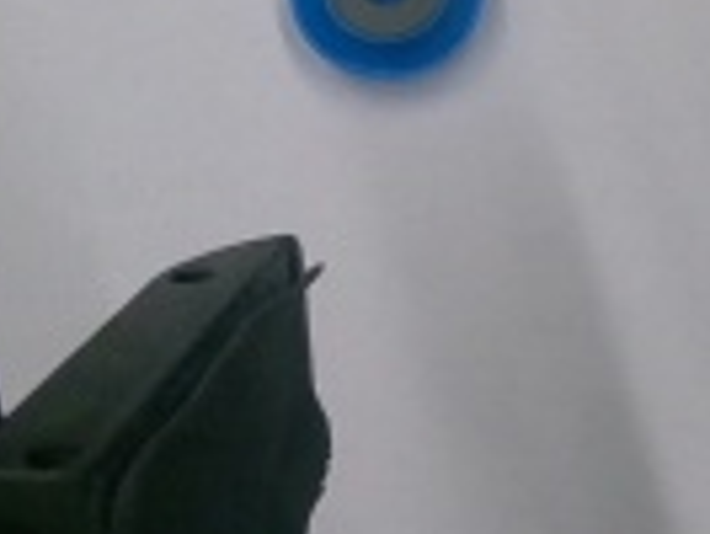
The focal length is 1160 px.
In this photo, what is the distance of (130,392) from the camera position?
79 mm

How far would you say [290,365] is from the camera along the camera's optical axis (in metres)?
0.094

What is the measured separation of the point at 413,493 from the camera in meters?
0.177

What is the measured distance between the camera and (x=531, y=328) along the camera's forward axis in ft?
0.581

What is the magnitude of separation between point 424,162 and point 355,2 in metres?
0.026

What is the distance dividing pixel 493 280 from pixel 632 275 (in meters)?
0.021

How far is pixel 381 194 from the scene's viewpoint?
0.183 metres

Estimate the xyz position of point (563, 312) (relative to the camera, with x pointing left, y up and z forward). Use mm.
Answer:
(-32, -7, 176)

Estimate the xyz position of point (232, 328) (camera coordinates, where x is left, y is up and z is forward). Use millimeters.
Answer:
(8, -4, 89)

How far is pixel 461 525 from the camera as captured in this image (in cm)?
17.6

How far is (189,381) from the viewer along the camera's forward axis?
3.22 inches

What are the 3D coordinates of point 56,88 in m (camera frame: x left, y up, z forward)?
(0.044, 0.028, 0.192)

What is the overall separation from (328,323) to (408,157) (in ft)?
0.092

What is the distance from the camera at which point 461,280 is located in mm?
179

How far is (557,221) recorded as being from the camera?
17.8cm
